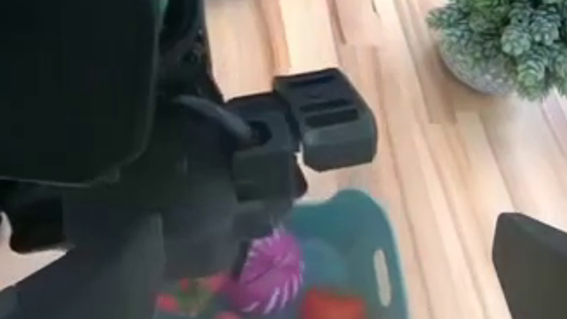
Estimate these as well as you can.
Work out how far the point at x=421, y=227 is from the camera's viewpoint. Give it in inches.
roughly 16.1 inches
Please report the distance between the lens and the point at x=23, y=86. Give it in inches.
roughly 4.2 inches
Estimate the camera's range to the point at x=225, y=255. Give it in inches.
roughly 7.5 inches
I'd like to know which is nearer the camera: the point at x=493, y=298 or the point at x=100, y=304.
the point at x=100, y=304
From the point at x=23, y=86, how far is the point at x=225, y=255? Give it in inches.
roughly 3.9 inches
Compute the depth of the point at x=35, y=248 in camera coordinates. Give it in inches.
roughly 8.7 inches
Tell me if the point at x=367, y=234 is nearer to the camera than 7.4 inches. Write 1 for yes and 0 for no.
0
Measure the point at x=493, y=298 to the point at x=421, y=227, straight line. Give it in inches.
roughly 2.7 inches
